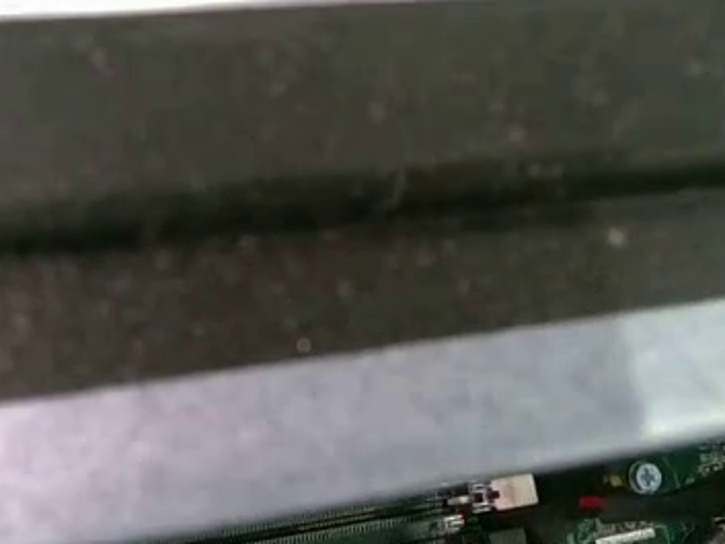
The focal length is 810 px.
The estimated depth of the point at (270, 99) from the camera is 3.0 cm.
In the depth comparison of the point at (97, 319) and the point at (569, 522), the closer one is the point at (97, 319).
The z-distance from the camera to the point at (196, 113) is 2.9 cm.
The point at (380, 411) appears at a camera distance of 2.9 cm.
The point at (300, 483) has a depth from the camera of 2.7 cm.
